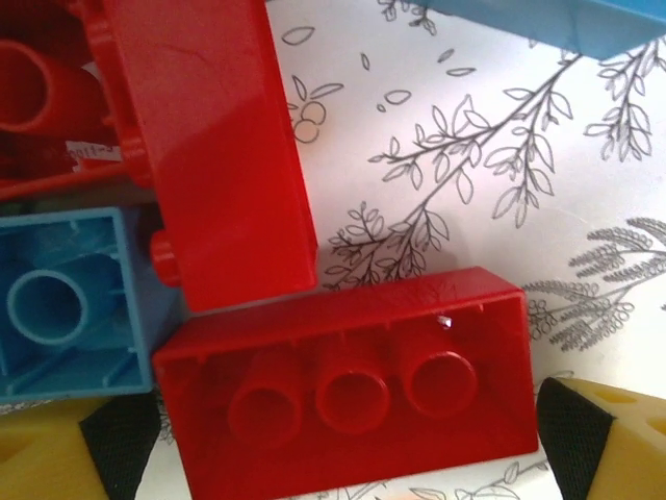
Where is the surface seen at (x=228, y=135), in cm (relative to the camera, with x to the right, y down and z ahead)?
(-1.6, -1.7, 6.0)

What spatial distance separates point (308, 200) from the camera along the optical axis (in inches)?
3.44

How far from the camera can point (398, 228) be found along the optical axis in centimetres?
8.9

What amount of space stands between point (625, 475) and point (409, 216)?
59 mm

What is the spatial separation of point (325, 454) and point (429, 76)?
7.9 cm

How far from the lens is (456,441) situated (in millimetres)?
78

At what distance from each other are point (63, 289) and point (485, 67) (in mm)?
96

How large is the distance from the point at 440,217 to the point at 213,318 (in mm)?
54

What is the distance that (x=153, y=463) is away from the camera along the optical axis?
97mm

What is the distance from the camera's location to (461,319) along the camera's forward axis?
0.279 ft

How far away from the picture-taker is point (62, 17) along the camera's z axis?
76mm

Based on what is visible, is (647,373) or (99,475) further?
(647,373)

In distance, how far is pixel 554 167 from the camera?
0.088m

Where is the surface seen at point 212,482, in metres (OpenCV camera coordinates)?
(-0.024, 0.044, 0.077)

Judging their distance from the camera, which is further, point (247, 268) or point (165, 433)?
point (165, 433)

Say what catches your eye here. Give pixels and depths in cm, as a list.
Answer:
- small white strip (93, 153): 8.4 cm
- red brick (208, 146): 6.0 cm

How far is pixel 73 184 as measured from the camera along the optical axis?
0.072m

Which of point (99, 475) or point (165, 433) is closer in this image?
point (99, 475)
